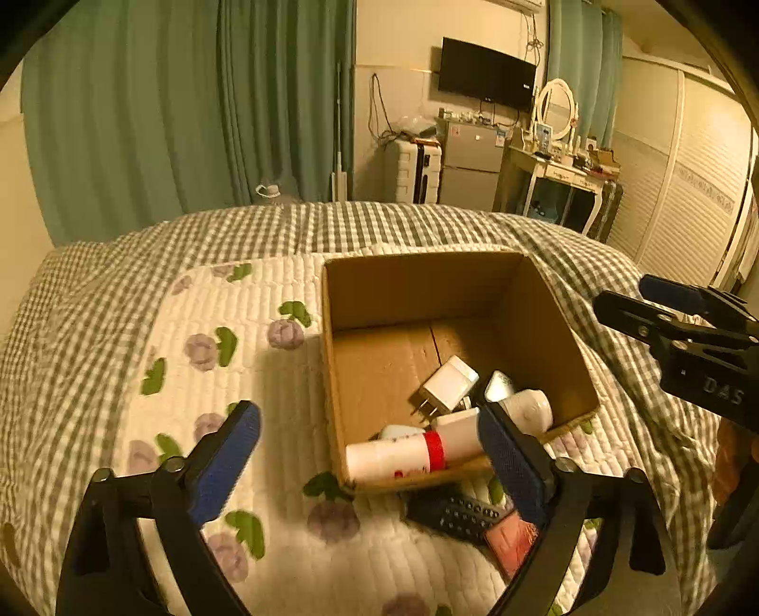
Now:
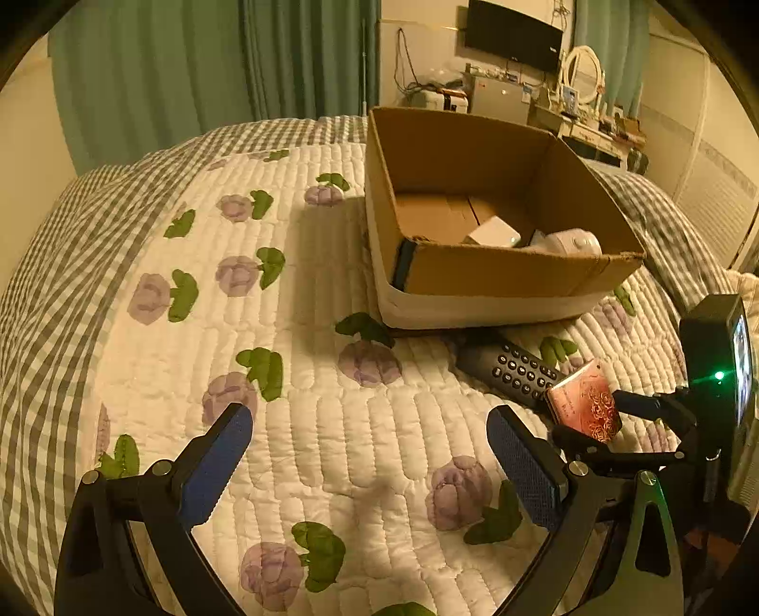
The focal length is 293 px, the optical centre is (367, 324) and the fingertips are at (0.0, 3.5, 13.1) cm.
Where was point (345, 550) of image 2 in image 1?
out of view
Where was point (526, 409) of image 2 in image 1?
[467, 545]
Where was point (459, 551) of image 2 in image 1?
out of view
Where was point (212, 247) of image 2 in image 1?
[186, 403]
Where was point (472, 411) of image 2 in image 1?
[416, 558]
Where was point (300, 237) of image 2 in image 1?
[265, 390]
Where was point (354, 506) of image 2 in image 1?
out of view
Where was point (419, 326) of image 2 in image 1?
[375, 492]
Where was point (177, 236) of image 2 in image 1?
[153, 392]
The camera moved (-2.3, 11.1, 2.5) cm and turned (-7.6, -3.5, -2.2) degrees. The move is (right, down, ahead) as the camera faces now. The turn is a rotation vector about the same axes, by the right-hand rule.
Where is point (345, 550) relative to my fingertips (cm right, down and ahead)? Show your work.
In image 1: out of view, so can't triangulate
Estimated depth ≈ 12.7 cm
Right of the camera ≈ -1.3 cm
Down from the camera ≈ 12.6 cm
From the fingertips = (right, down, depth) - fingertips = (-1.3, 12.6, 12.7) - (0.0, 3.5, 13.1) = (-1.3, 9.1, -0.4) cm
If I closed now, would that point be between the fingertips? no
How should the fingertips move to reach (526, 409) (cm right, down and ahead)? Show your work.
In image 1: (467, 545)
Lens distortion: too large to triangulate
Estimated depth ≈ 18.8 cm
Right of the camera ≈ 11.8 cm
Down from the camera ≈ 6.3 cm
From the fingertips = (right, down, depth) - fingertips = (11.8, 6.3, 18.8) - (0.0, 3.5, 13.1) = (11.8, 2.8, 5.7) cm
If I closed now, would that point be between the fingertips? no
